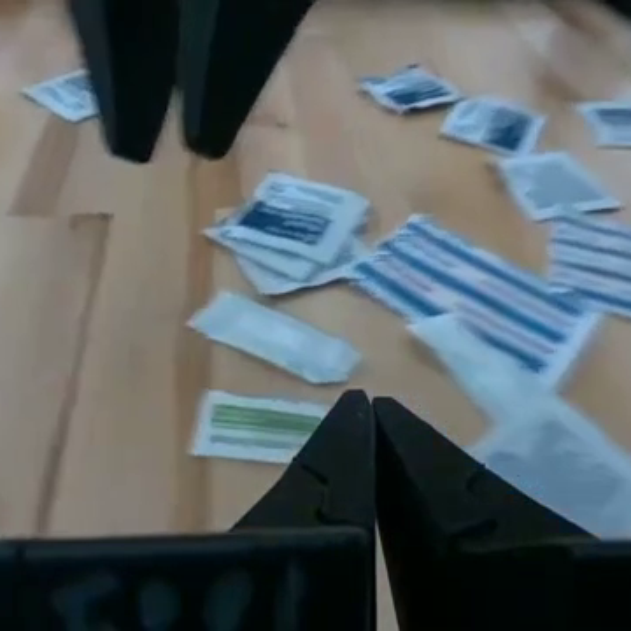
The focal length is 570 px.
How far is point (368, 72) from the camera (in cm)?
35.2
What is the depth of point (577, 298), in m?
0.221
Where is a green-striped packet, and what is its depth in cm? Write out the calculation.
Pixel: (253, 428)
Edges: (256, 459), (263, 398)
Size in pixels = sqrt((263 - 256)^2 + (459 - 398)^2) = 61 px
True size ≈ 2.0 cm
Distance from the camera = focal length * true size / size in pixels = 570 * 2.0 / 61 = 18.7 cm
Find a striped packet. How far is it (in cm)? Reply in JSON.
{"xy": [626, 269], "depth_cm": 23.6}
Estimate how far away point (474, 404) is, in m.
0.185
